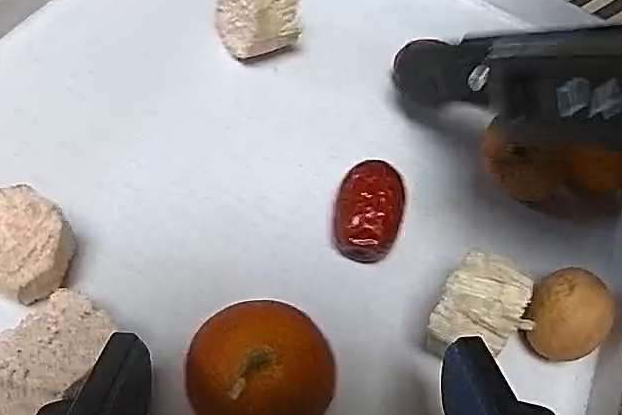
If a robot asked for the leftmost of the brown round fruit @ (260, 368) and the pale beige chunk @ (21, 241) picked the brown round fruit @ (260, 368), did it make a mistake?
yes

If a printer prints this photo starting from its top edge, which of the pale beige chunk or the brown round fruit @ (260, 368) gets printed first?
the pale beige chunk

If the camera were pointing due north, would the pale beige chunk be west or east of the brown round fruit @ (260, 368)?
west

